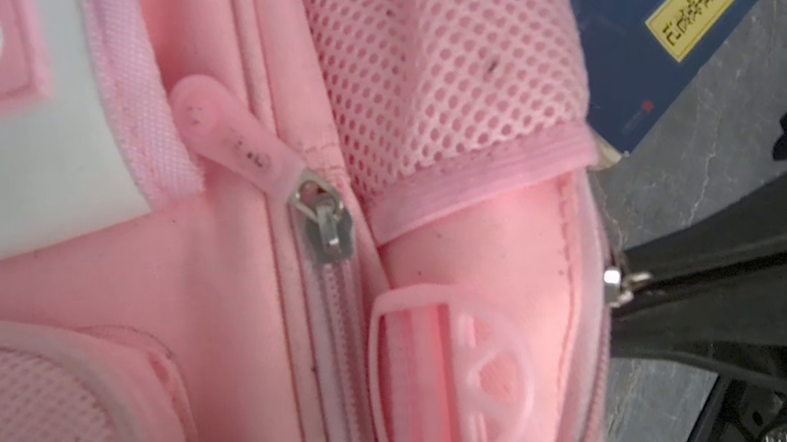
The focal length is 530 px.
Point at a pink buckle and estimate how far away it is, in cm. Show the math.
Pixel: (449, 392)
Endpoints: (373, 389), (532, 380)
Span in pixels = √((532 − 373)² + (389 − 380)²) = 159 px
True span ≈ 3.2 cm
Depth = focal length × true span ÷ span in pixels = 530 × 3.2 ÷ 159 = 10.7 cm
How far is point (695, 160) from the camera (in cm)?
33.4
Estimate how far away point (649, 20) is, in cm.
30.8
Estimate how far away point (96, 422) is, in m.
0.10
